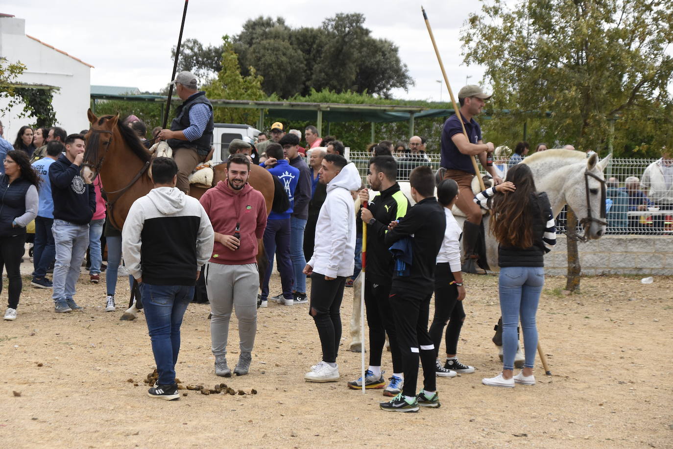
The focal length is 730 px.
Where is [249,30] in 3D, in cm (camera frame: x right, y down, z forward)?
(-676, -1511, 5647)

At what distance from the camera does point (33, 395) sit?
19.0 ft

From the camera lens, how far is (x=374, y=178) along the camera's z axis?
19.9 feet

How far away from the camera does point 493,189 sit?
6910mm

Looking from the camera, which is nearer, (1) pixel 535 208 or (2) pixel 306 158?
(1) pixel 535 208

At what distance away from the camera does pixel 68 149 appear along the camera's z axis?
9.35 m

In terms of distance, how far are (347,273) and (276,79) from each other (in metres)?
44.8

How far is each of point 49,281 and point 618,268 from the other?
426 inches

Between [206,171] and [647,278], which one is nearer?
[206,171]

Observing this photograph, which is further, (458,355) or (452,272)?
(458,355)

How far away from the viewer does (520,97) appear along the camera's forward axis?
15109 millimetres

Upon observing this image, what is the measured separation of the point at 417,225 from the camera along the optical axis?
219 inches

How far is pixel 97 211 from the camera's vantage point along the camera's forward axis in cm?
1127

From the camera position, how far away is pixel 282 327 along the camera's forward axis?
29.9 ft

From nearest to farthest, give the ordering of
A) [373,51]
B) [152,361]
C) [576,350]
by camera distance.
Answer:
[152,361]
[576,350]
[373,51]

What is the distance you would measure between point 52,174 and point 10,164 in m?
0.73

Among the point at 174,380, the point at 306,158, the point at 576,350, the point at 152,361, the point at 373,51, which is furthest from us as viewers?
the point at 373,51

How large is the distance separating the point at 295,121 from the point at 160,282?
28.5 m

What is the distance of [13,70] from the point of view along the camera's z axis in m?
14.7

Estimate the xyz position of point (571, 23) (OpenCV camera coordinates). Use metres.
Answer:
(4.68, -4.01, 14.47)

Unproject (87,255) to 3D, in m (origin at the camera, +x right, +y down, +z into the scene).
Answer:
(-4.46, 0.56, 13.02)

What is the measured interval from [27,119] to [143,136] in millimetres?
19765

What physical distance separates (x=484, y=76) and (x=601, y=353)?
8.94m
